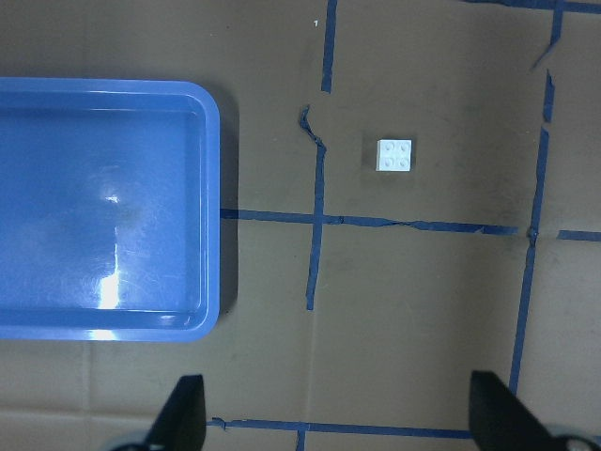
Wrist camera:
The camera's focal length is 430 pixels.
I need to center on the white block located at x=392, y=159. Shift left or right? Answer in a sentence.
For alignment with the white block located at x=392, y=159, the direction of travel is right.
Compute the distance along the gripper's forward axis from the finger tips to the white block located at x=392, y=159. Answer in a sentence.
The remaining forward travel before the fingers are even with the white block located at x=392, y=159 is 29.8 cm.
how far is the white block located at x=392, y=159 off the gripper line vertically in the hand cam
Answer in a sentence.
In tool coordinates, the vertical delta from the gripper's pointing axis to the white block located at x=392, y=159 is 9.9 cm up.
